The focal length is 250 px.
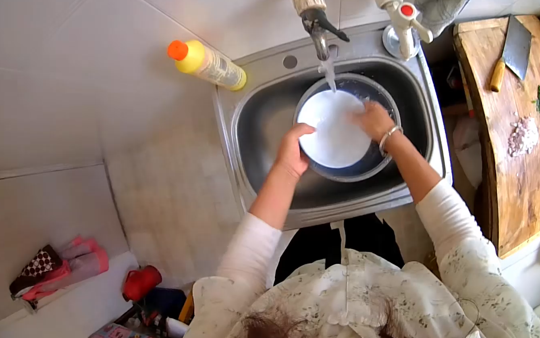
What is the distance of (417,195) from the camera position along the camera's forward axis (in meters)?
0.36

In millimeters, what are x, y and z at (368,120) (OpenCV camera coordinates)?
(174, -83, 410)

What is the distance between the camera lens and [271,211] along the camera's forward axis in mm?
422

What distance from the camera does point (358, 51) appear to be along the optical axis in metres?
0.46

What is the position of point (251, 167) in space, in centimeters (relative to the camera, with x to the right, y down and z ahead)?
(-4.6, -0.3, 61.5)

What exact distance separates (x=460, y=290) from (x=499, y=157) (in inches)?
17.87

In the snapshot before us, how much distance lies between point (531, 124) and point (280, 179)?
0.67 metres

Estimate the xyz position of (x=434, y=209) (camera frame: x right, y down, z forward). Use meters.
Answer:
(0.251, 0.070, 0.322)

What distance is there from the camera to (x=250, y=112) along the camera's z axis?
611 mm

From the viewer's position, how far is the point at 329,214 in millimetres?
528

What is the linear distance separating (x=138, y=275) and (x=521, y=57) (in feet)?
7.46

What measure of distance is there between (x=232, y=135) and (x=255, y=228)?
0.24 metres

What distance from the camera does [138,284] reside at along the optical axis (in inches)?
57.76

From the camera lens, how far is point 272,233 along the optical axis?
1.366ft

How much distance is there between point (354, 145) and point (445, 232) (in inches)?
9.29

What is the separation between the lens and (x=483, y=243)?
237 mm

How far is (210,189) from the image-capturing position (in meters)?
1.54

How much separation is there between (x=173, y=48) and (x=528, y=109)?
848 mm
